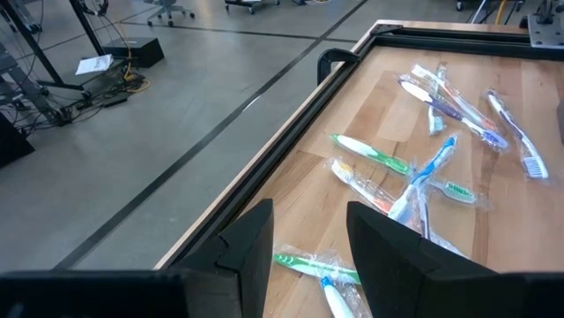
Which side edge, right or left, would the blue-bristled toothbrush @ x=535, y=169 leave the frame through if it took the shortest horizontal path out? right
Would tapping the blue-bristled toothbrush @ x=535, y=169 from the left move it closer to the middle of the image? no
